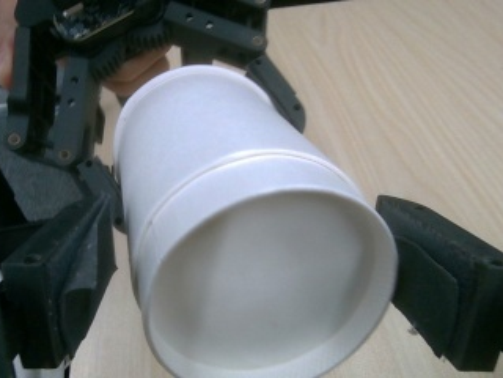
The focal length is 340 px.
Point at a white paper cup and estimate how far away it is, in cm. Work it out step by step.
Location: (263, 255)
Edge pixels: (130, 240), (366, 204)
Span in pixels = √((366 − 130)² + (240 − 204)²) = 239 px
Physical span ≈ 4.9 cm
Depth = focal length × physical span ÷ span in pixels = 340 × 4.9 ÷ 239 = 7.0 cm
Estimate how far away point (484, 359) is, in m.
0.067
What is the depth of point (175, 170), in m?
0.072
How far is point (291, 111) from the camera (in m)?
0.157
